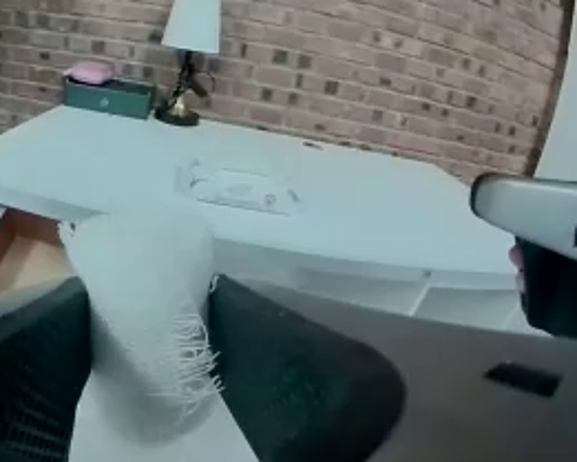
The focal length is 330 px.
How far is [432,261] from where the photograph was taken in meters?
0.62

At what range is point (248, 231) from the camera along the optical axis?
20.19 inches

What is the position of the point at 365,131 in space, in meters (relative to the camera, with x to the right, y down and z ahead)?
(0.273, -0.320, 1.164)

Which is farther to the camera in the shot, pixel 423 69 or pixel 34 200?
pixel 423 69

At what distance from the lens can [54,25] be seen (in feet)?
2.29

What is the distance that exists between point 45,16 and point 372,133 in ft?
3.81

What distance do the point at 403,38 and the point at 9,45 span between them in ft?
4.32

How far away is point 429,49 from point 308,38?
0.44 m

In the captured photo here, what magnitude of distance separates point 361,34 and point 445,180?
53.0cm

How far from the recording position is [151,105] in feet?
2.72

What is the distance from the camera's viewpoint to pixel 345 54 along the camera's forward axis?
100.6cm

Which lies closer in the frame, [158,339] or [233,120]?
[158,339]

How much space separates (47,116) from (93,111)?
0.475 ft

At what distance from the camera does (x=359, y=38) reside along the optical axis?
3.254 ft

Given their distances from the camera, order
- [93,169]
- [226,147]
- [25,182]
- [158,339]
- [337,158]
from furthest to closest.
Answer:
[337,158] > [226,147] > [93,169] > [25,182] > [158,339]

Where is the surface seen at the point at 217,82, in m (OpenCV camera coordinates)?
(-0.194, -0.445, 0.945)

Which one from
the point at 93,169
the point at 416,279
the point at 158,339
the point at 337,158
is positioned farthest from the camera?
the point at 337,158

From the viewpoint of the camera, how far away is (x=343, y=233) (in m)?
0.61

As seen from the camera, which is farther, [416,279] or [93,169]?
[416,279]

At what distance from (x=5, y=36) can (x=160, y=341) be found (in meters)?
1.17

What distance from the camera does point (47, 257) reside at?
59.0cm

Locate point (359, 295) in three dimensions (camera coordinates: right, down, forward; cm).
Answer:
(14.1, 12.8, 73.4)

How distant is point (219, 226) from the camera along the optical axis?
19.48 inches
